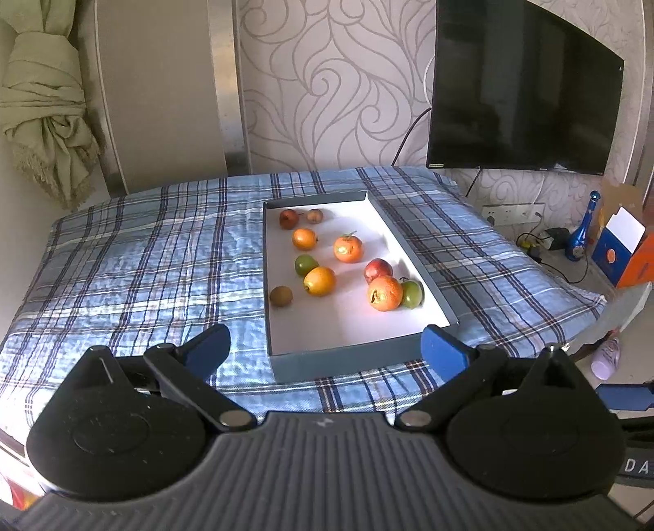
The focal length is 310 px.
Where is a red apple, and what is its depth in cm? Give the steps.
Position in the image: (378, 268)
Edges: (364, 274), (390, 265)
Span in the image = √((390 - 364)² + (274 - 265)²) = 28 px
Real span ≈ 3.3 cm
Depth = focal length × real span / span in the image = 310 × 3.3 / 28 = 36.5 cm
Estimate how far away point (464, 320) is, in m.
0.311
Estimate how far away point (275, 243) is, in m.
0.448
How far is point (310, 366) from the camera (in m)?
0.251
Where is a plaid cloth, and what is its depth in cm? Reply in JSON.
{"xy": [135, 271], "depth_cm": 40.8}
